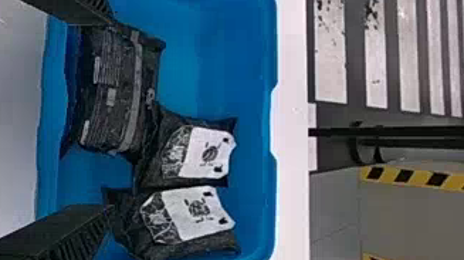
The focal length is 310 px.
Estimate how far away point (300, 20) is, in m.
0.54
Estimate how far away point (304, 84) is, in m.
0.53
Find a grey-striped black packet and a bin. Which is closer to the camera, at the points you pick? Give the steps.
Grey-striped black packet: pixel (112, 54), depth ≈ 26.3 cm
Bin: pixel (192, 2), depth ≈ 36.4 cm
Depths: 26.3 < 36.4
Closer to the camera: grey-striped black packet
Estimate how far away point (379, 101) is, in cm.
257.2
